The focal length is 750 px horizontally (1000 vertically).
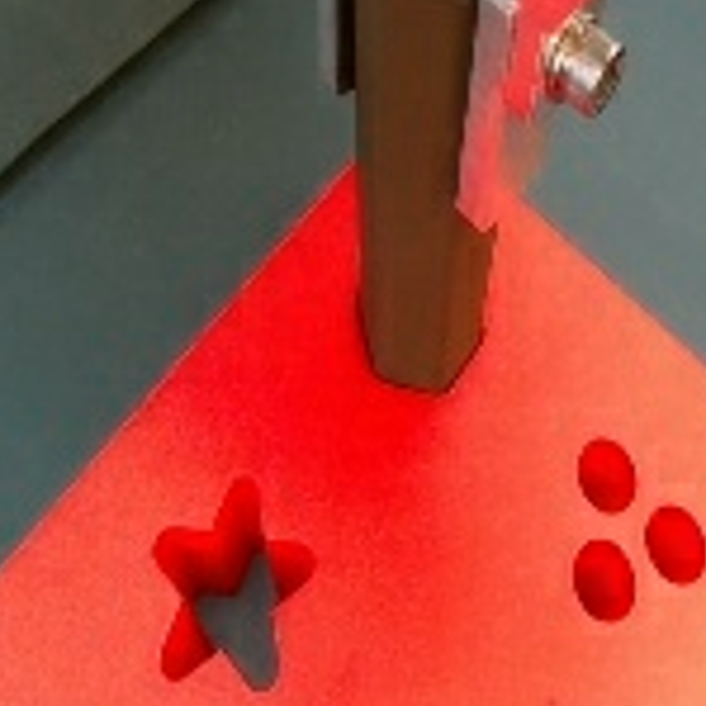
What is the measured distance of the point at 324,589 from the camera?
0.179 meters

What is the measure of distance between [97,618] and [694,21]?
0.294 metres

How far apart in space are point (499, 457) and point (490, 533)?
0.015m

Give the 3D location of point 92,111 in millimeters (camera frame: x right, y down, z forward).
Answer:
(-102, -71, 289)

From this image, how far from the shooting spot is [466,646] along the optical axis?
17.4 centimetres

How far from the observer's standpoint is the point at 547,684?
17.2 centimetres

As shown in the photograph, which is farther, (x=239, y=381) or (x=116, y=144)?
(x=116, y=144)

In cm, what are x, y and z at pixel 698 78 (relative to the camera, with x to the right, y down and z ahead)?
(14.6, -8.7, 30.1)

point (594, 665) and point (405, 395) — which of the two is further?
point (405, 395)

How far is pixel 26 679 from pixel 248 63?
7.64 inches

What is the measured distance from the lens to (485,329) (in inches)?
7.88

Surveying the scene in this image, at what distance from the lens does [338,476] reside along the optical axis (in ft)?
0.617

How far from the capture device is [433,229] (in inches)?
6.04

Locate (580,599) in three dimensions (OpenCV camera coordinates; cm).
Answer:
(5.9, 4.8, 19.6)

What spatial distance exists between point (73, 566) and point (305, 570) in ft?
0.179

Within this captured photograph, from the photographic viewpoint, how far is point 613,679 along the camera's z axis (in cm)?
17.2

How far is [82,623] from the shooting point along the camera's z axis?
17.6 cm

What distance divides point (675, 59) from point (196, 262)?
0.210 m

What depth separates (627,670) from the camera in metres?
0.173

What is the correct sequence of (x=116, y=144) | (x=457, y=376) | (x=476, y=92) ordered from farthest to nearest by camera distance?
(x=116, y=144) > (x=457, y=376) > (x=476, y=92)

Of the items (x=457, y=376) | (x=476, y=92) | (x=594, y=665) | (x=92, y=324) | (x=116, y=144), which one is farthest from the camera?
(x=116, y=144)

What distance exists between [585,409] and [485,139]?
0.286 ft
